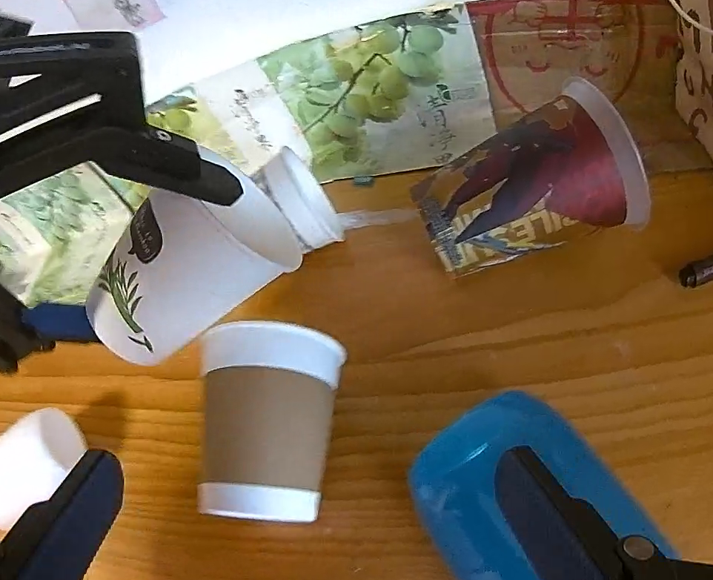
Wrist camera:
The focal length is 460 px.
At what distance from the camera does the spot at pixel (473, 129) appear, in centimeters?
Close to 33.7 centimeters.
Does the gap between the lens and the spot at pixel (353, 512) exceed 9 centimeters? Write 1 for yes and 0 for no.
1
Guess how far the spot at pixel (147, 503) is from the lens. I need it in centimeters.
Roughly 23.8 centimeters from the viewpoint.
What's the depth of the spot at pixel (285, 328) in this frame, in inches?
Its depth is about 8.3 inches.
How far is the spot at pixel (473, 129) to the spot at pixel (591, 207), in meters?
The distance is about 0.159 meters.
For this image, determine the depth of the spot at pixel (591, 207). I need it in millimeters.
Depth: 204 millimeters.
